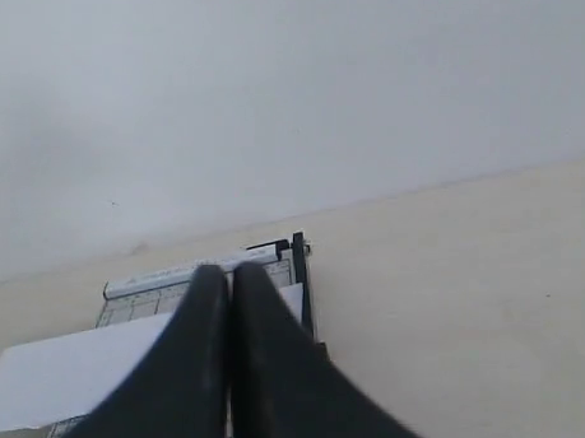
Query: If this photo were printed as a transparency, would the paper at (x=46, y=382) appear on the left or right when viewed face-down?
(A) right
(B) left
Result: A
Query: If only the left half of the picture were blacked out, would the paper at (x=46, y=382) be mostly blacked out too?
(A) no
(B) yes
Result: B
